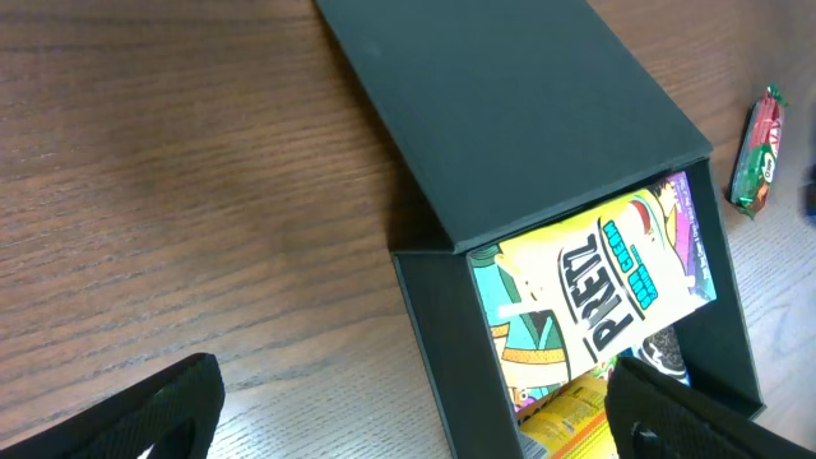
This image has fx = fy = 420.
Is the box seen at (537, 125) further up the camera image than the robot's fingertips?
yes
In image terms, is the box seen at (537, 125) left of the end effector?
no
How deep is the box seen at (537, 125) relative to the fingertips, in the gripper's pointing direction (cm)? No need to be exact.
~16 centimeters
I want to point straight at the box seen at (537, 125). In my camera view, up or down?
up
